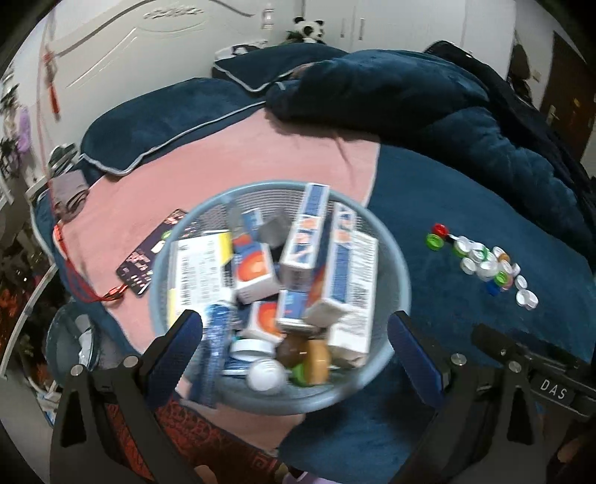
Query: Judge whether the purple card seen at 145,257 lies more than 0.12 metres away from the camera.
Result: Yes.
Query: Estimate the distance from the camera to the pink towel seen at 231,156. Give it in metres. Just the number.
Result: 0.479
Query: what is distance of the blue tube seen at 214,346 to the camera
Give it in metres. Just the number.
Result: 0.144
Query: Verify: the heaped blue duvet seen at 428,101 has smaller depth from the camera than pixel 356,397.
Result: No.
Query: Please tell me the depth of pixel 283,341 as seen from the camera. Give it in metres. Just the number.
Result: 0.186
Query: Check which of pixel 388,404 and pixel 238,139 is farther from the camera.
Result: pixel 238,139
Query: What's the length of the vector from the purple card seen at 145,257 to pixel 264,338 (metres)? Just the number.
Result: 0.221
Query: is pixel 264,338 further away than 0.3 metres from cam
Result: No.
